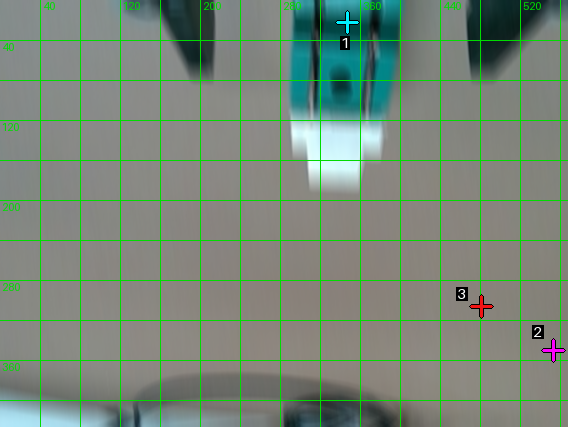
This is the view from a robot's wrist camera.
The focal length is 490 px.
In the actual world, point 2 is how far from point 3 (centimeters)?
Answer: 8.8 cm
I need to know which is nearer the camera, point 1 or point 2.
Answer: point 1
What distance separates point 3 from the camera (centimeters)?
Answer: 35.2 cm
